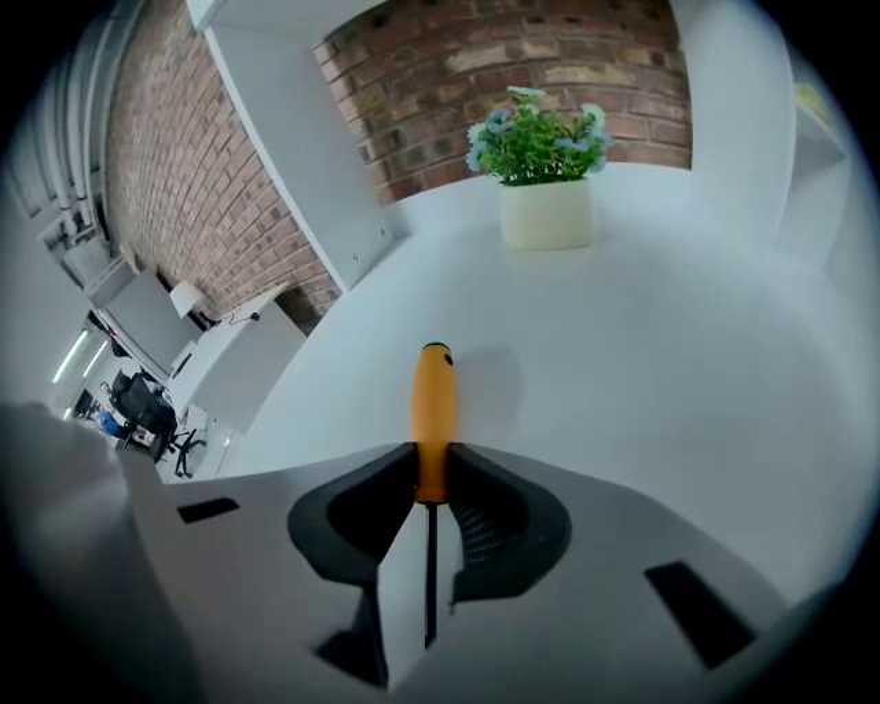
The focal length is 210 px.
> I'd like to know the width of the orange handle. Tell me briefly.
It measures about 1.1 inches.
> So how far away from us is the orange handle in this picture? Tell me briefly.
The camera is 4.5 inches from the orange handle.
